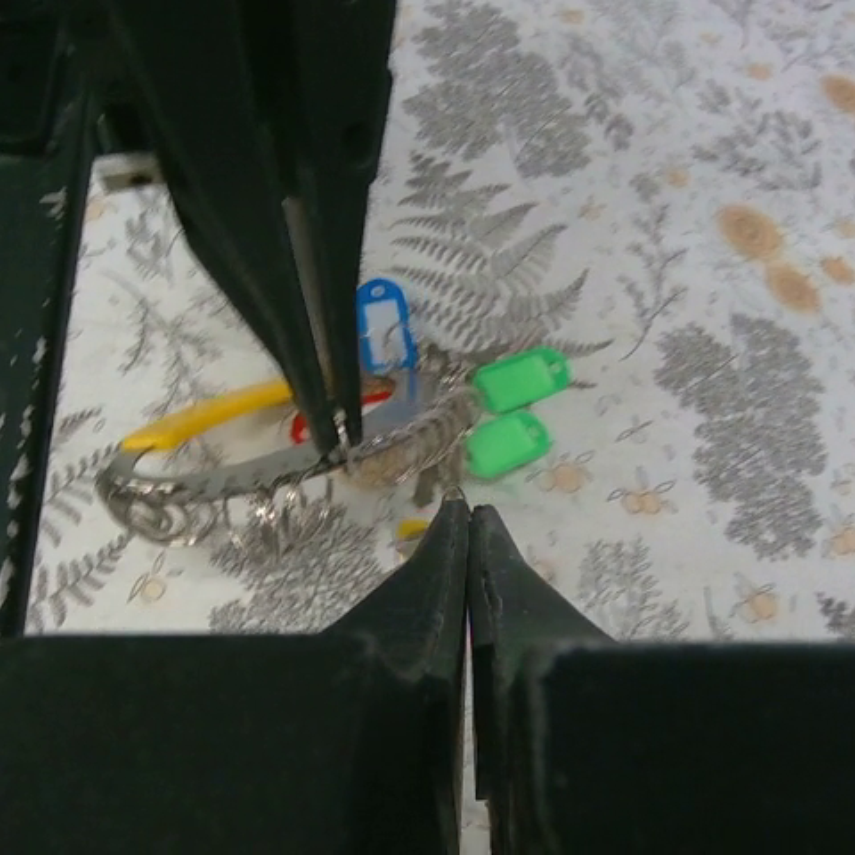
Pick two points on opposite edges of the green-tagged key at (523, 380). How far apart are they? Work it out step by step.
Physical size ≈ 2.3 cm
Edge pixels: (513, 354), (531, 401)
Size in pixels = √((531 − 513)² + (401 − 354)²) = 50 px
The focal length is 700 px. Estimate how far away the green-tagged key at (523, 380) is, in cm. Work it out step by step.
Distance = focal length × physical size ÷ size in pixels = 700 × 2.3 ÷ 50 = 32.2 cm
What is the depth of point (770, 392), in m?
0.334
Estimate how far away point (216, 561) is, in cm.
24.4
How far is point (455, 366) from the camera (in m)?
0.300
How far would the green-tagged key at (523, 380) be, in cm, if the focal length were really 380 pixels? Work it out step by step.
Distance = focal length × physical size ÷ size in pixels = 380 × 2.3 ÷ 50 = 17.5 cm
